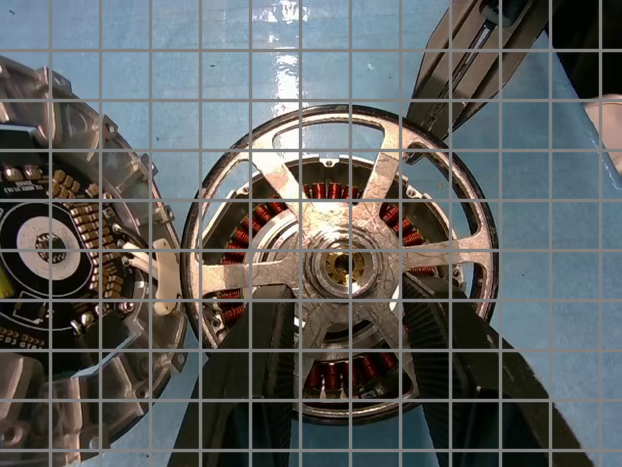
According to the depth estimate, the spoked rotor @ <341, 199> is 14cm from the camera.
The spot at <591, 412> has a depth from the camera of 14cm.
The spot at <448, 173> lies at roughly 11cm from the camera.
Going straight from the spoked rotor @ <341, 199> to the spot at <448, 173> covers 4cm.
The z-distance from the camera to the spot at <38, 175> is 9cm.
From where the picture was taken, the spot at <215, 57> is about 23cm away.
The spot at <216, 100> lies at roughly 21cm from the camera.
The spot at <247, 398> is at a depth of 6cm.
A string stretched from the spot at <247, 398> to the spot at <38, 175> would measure 8cm.
